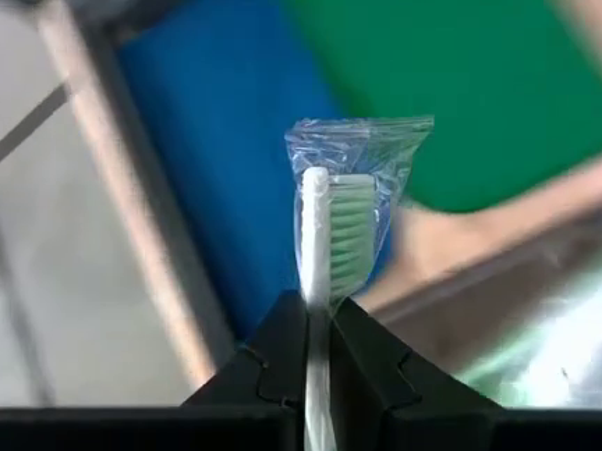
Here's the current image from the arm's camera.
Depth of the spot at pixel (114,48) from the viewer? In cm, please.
It's about 27.5 centimeters away.
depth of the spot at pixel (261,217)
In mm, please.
The camera is 238 millimeters from the spot at pixel (261,217).
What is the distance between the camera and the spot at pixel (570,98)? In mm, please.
That's 189 millimeters.
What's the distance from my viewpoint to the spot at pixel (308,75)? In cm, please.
23.2 centimeters from the camera.
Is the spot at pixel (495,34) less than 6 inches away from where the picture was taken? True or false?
False.
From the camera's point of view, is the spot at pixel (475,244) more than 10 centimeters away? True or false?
True.
